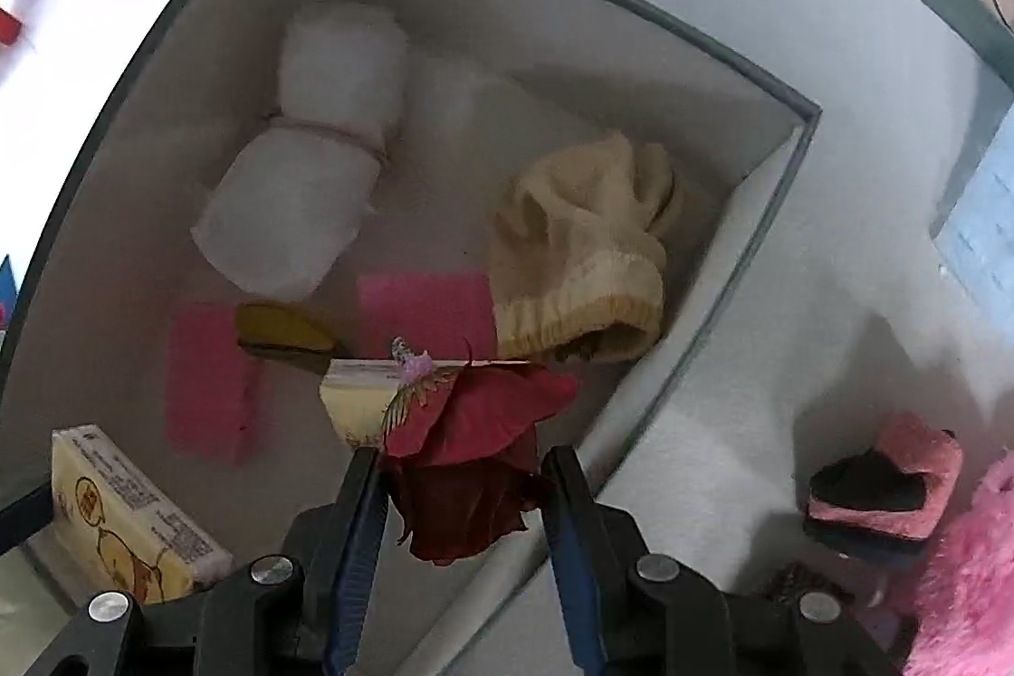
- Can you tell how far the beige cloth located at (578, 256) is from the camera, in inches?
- 6.5 in
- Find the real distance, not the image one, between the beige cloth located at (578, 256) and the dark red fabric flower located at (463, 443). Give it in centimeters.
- 8.1 cm
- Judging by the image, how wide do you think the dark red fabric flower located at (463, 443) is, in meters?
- 0.033 m
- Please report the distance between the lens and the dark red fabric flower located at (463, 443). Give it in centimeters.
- 10.5 cm
